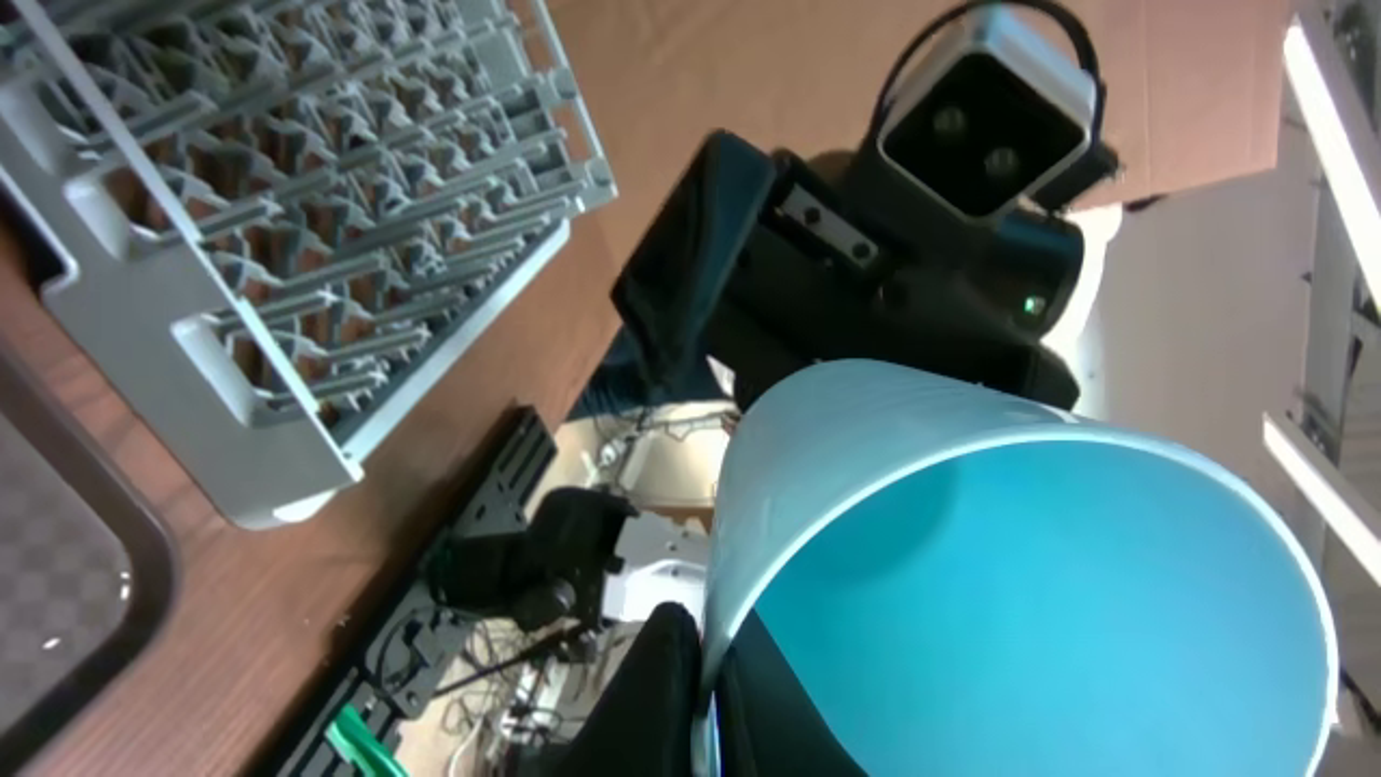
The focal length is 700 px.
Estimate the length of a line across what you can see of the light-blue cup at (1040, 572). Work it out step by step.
Actual size ≈ 7.1 cm
Opposite edges: (710, 562), (1318, 581)
Apparent size = sqrt((1318 - 710)^2 + (581 - 562)^2) = 608 px
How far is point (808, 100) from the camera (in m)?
0.809
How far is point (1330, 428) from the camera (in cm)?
327.0
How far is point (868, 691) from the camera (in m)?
0.128
